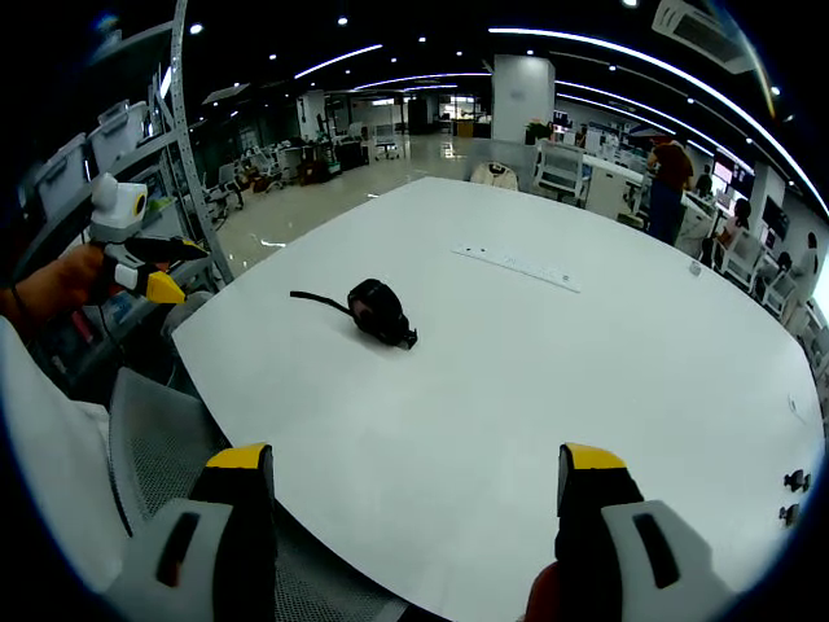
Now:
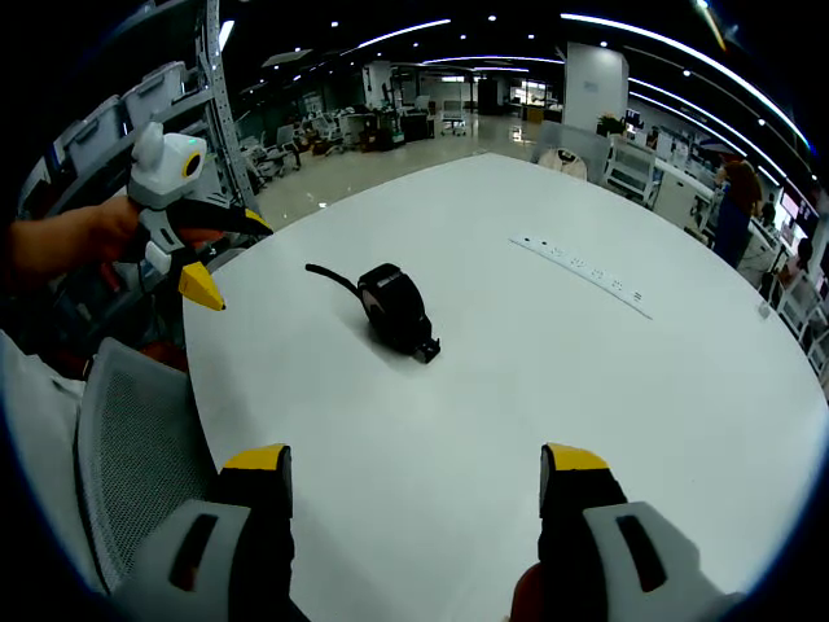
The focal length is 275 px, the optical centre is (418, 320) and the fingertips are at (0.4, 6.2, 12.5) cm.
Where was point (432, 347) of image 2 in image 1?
[412, 336]
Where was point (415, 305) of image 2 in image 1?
[395, 307]
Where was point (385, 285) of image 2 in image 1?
[372, 294]
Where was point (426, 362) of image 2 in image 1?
[409, 348]
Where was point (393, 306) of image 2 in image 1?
[379, 308]
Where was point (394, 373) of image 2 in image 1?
[383, 363]
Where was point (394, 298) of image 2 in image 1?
[378, 303]
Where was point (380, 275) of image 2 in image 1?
[366, 287]
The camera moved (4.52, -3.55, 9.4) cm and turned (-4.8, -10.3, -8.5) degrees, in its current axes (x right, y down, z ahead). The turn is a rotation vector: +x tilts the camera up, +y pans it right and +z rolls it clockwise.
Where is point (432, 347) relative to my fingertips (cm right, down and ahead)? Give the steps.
In image 1: (412, 336)
Lens distortion: small
Corrected for the turn = (412, 336) rotated by (4.8, 10.3, 8.5) degrees = (461, 316)
Shift in y = 316 - 347 = -31 px
Pixels from centre = 316 - 320 = -4 px
Depth = (focal length * move down - pixels from centre * move ahead) / shift = (275 * (-3.55) - (-4) * 9.4) / (-31) = (-976.25 - (-37.6)) / (-31) = -938.65 / (-31) = 30.3 cm
Right of the camera = (x - centre x) * depth / focal length = (432 - 418) * 30.3 / 275 = 1.5 cm
Down from the camera = (y - centre y) * depth / focal length = (347 - 320) * 30.3 / 275 = 3.0 cm
Offset = (right, down, depth) - fingertips = (1.5, 3.0, 30.3) - (0.4, 6.2, 12.5) = (1.1, -3.2, 17.8) cm
Between the fingers? no
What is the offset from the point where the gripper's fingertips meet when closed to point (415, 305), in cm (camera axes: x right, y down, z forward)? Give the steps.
In image 1: (395, 307)
Lens distortion: small
Corrected for the turn = (395, 307) rotated by (4.8, 10.3, 8.5) degrees = (448, 284)
Shift in x = 448 - 415 = 33 px
Pixels from centre = 448 - 418 = 30 px
Depth = (focal length * move right - pixels from centre * move ahead) / shift = (275 * 4.52 - 30 * 9.4) / 33 = (1243 - 282) / 33 = 961 / 33 = 29.1 cm
Right of the camera = (x - centre x) * depth / focal length = (415 - 418) * 29.1 / 275 = -0.3 cm
Down from the camera = (y - centre y) * depth / focal length = (305 - 320) * 29.1 / 275 = -1.6 cm
Offset = (right, down, depth) - fingertips = (-0.3, -1.6, 29.1) - (0.4, 6.2, 12.5) = (-0.7, -7.8, 16.6) cm
Between the fingers? no
